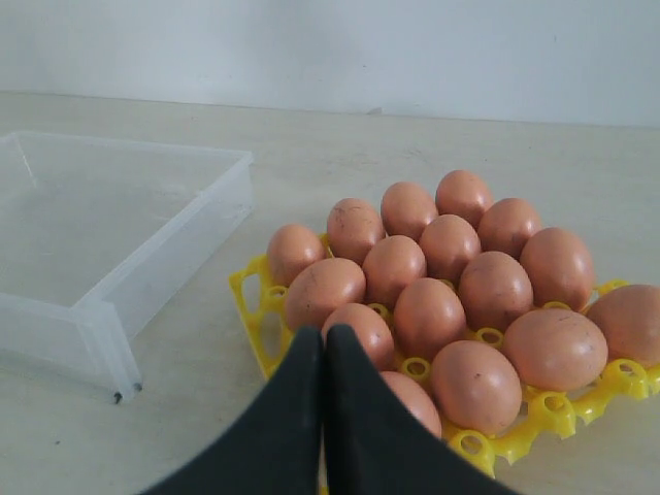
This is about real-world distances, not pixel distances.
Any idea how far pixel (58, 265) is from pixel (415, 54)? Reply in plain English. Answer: Somewhere around 0.477 m.
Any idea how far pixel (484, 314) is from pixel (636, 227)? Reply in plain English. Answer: Somewhere around 0.235 m.
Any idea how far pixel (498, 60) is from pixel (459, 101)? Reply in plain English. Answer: Somewhere around 0.069 m.
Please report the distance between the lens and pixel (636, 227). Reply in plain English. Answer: It's 0.444 m away.
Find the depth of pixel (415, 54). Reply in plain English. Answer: Around 0.653 m.
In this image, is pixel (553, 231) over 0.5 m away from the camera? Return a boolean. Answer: False
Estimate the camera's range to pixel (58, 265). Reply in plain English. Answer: Maybe 0.462 m.
